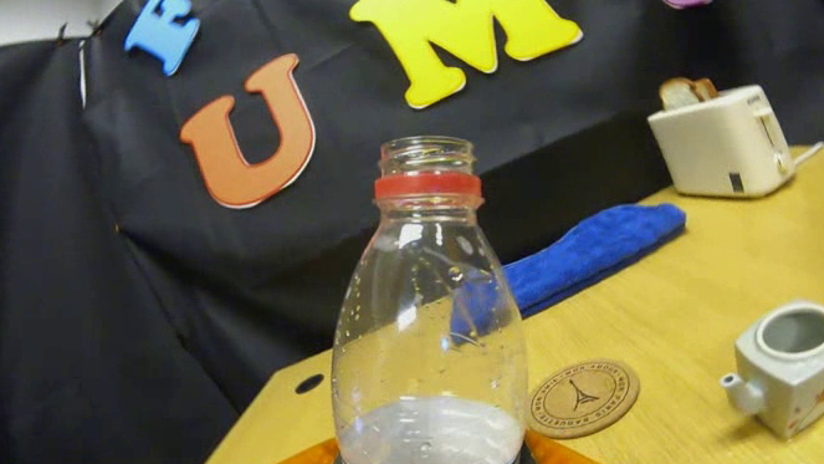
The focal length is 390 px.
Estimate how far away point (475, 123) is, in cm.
59.2
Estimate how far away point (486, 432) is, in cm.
9.6
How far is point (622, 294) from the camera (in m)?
0.396
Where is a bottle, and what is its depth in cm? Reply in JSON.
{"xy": [431, 360], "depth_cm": 9.4}
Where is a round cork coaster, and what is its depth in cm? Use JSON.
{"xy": [585, 397], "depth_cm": 26.9}
